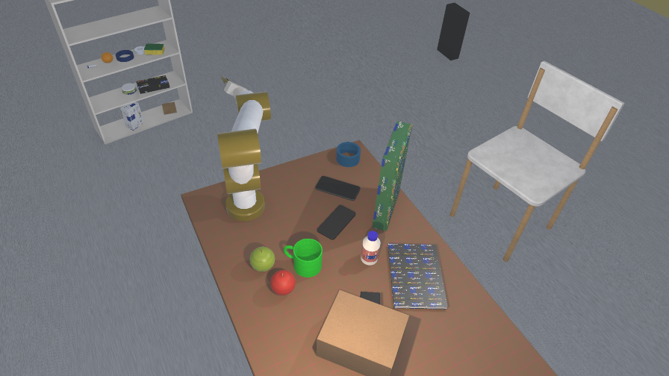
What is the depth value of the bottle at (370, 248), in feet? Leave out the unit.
4.8
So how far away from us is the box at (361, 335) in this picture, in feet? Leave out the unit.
4.1
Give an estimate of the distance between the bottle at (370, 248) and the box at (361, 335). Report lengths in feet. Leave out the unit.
1.0
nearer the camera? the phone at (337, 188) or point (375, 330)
point (375, 330)
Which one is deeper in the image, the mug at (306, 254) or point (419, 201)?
point (419, 201)
